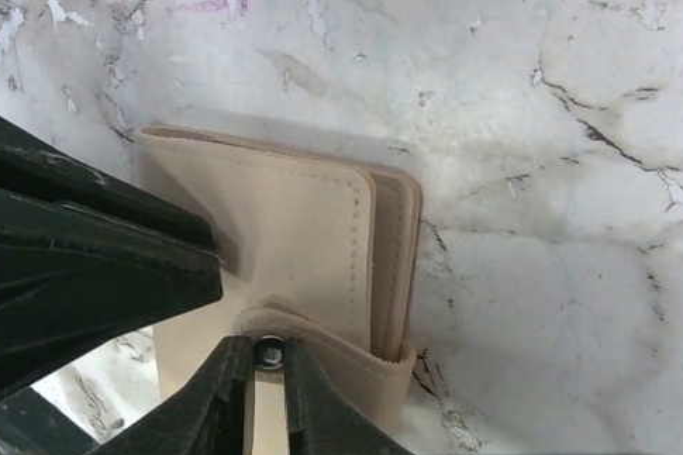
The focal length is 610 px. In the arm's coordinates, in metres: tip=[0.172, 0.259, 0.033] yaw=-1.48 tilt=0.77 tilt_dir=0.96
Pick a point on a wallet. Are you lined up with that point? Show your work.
Wallet: pixel (313, 216)
Going straight down, the gripper lands at: (317, 316)
Gap right in the image ≈ 0.008 m
Gap up in the image ≈ 0.033 m
Image right, in the arm's axes = (cos(yaw), sin(yaw)) = (cos(-1.48), sin(-1.48)) = (0.091, -0.996)
Image up, in the arm's axes = (-sin(yaw), cos(yaw)) = (0.996, 0.091)
Move = gap right × image right + gap up × image up = 0.008 × (0.091, -0.996) + 0.033 × (0.996, 0.091) = (0.034, -0.005) m
Target = tip + move = (0.172, 0.259) + (0.034, -0.005) = (0.206, 0.254) m
Distance to move = √(0.034² + (-0.005)²) = 0.034 m
Lined up (within 0.02 m)? 0.034 ≥ 0.02, so no
